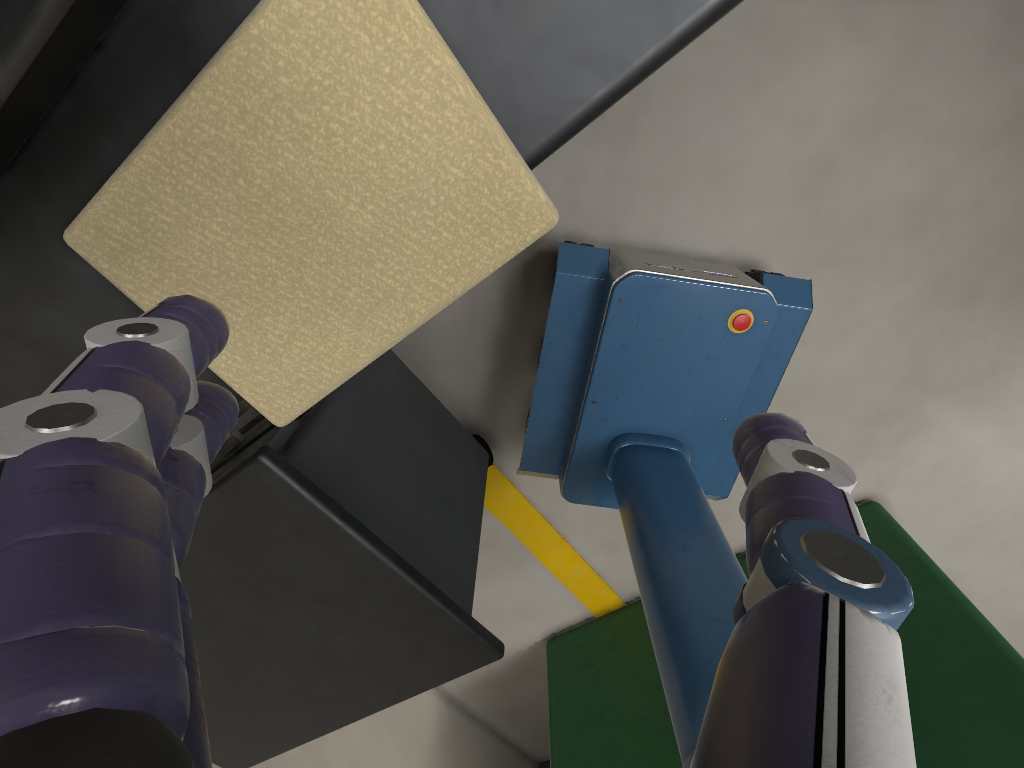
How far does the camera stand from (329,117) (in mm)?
264

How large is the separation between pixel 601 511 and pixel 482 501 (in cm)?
54.3

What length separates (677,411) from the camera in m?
1.005

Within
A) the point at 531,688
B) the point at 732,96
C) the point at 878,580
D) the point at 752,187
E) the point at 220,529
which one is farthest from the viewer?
the point at 531,688

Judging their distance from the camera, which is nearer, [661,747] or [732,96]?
[732,96]

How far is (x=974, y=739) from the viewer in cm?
95.9

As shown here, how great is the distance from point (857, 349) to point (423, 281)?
1.301m

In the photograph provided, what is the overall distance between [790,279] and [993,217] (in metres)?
0.521

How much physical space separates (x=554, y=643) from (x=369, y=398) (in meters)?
1.287

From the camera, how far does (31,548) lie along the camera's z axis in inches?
1.81

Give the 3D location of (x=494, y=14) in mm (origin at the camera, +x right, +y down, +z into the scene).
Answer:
(-9, -193, 252)

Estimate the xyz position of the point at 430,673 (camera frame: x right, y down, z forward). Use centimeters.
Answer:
(-13.9, 49.3, 82.4)

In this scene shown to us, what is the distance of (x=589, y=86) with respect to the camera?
0.266 meters

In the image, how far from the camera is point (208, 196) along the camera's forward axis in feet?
0.935

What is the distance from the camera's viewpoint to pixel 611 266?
95.8 centimetres

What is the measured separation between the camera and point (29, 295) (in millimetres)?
333

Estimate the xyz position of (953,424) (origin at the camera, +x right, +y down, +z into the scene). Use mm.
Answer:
(1202, 110, 1316)

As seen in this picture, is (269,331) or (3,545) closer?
(3,545)

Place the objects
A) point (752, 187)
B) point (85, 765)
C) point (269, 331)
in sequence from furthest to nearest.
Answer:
point (752, 187) → point (269, 331) → point (85, 765)

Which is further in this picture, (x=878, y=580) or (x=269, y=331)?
(x=269, y=331)

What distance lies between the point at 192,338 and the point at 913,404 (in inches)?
64.82

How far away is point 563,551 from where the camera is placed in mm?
1578

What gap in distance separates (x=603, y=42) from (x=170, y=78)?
0.786 feet
